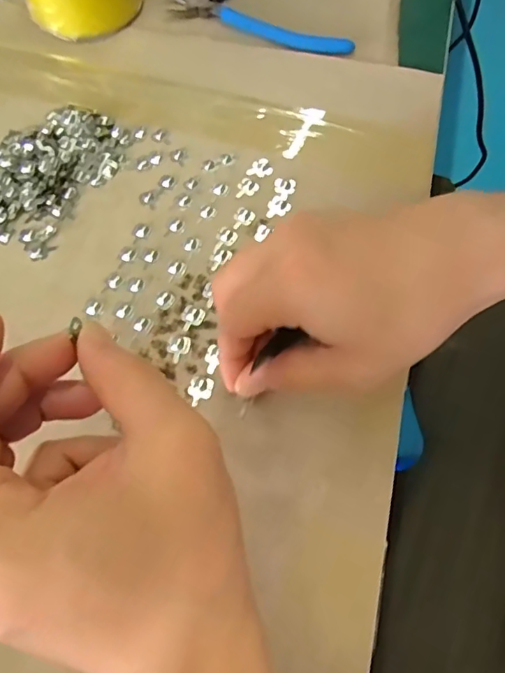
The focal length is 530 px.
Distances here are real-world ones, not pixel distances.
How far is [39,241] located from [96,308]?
0.203 ft

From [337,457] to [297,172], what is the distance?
18.3 cm

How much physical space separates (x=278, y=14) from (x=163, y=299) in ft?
0.885

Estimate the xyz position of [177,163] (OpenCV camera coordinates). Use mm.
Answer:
(-50, -116, 346)

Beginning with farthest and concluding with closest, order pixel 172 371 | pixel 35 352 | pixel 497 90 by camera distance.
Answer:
pixel 497 90
pixel 172 371
pixel 35 352

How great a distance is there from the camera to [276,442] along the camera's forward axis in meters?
0.280

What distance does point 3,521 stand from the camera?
0.482 feet

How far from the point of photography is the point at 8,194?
339 millimetres

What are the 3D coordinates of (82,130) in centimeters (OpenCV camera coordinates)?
(-11.5, -14.0, 35.4)

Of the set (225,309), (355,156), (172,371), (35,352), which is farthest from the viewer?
(355,156)

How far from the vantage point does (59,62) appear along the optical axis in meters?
0.379

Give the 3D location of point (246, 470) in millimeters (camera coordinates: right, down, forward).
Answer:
(-3, 67, 276)

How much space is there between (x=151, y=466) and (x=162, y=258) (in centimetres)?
17.9

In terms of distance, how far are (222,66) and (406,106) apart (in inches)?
5.41

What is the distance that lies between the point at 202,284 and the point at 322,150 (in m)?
0.125

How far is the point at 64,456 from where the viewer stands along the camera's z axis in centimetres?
21.7

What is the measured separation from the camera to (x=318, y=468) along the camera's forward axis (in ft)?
0.898

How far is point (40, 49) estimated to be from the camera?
1.266 feet

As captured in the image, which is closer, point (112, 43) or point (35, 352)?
point (35, 352)

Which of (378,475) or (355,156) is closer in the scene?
(378,475)

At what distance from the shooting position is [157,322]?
307mm

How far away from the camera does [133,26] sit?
15.35 inches

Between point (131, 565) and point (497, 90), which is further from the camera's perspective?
point (497, 90)
